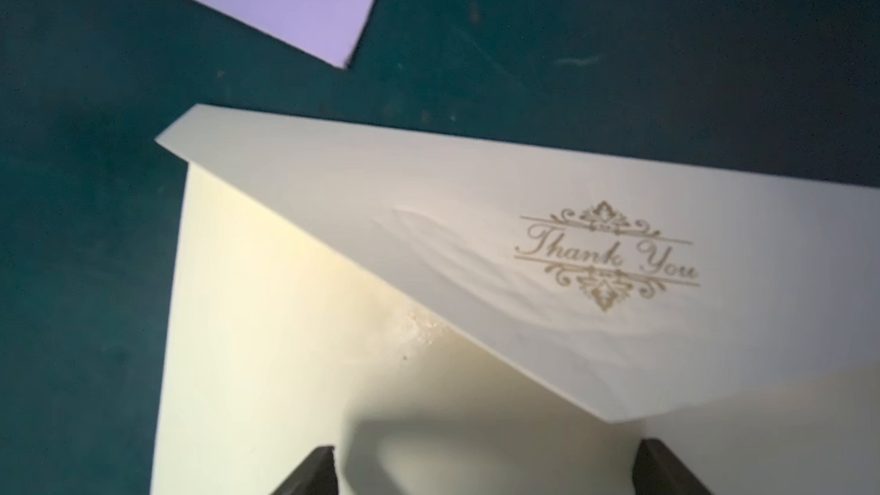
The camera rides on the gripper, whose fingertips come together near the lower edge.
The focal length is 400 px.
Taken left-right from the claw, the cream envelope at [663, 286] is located 4.0 centimeters to the right.
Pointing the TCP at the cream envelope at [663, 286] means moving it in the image up.
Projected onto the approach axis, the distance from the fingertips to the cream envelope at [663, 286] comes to 2.1 centimeters.
